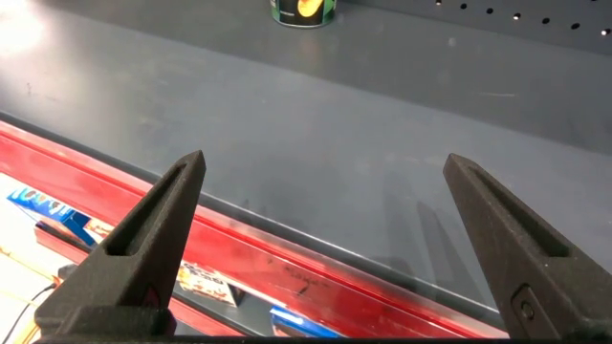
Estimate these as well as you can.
Estimate the real-world distance between the spot at pixel (177,30) and the spot at pixel (512,323). Report lengths in m. Answer: 0.363 metres
Estimate the real-world distance between the spot at pixel (129,256) and the spot at pixel (464,97). Report lengths in m. Answer: 0.279 metres
Estimate the real-world distance between the spot at pixel (396,114) and the spot at pixel (546,288). Report lengths in m. Answer: 0.201 metres
Depth of the spot at pixel (177,30) minus depth of the spot at pixel (464,97) in m? Answer: 0.057 metres
Tell me whether the spot at pixel (396,114) is closer to the camera than the spot at pixel (546,288). Return a boolean. Answer: False
Is the spot at pixel (129,256) farther from the camera than the spot at pixel (356,244), or is it the other way around? Answer: The spot at pixel (356,244)
Is the spot at pixel (512,323) more distant from the camera than 0.04 metres? Return a boolean. Answer: True
